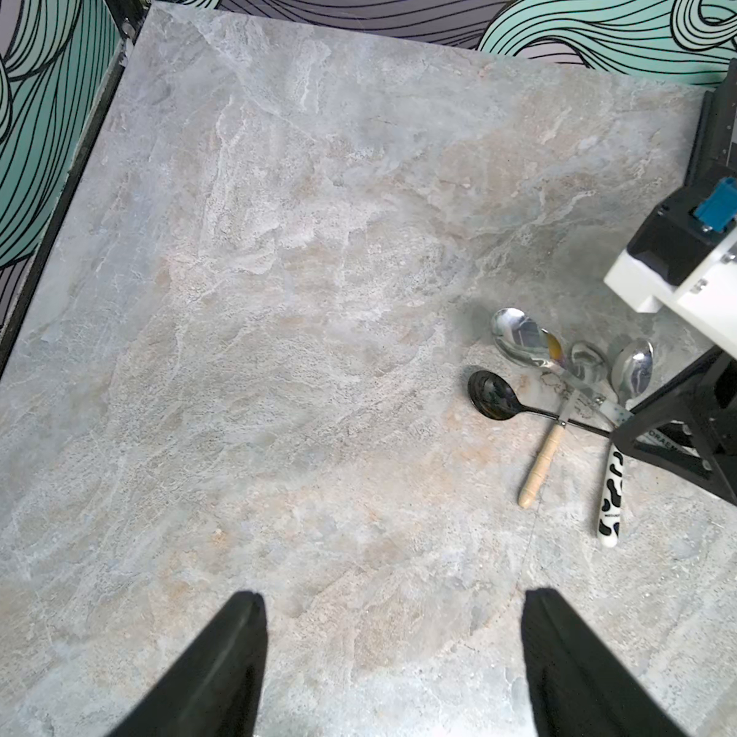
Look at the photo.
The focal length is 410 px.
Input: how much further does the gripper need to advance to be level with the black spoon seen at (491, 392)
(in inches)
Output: In the gripper's forward direction, the gap from the tips to the black spoon seen at (491, 392) measures 9.9in.
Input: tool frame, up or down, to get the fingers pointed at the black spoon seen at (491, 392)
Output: In the gripper frame, pointing straight at the black spoon seen at (491, 392) requires the gripper to move down.
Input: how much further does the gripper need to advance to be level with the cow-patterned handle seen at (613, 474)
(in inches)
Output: In the gripper's forward direction, the gap from the tips to the cow-patterned handle seen at (613, 474) measures 8.3in.
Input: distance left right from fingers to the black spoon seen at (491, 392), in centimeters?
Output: Relative to the jaws, the side-to-side position of the black spoon seen at (491, 392) is 8.3cm right.
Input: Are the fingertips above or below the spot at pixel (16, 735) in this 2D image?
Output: In the 2D image, the fingertips are above the spot at pixel (16, 735).
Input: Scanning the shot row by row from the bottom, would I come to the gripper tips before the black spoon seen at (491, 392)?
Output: Yes.
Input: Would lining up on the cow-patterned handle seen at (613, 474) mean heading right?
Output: Yes
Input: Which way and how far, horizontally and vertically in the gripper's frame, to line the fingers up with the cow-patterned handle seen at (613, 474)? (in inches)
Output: To center the cow-patterned handle seen at (613, 474) on the tool axis, the gripper moves 7.2in right and 5.4in down.
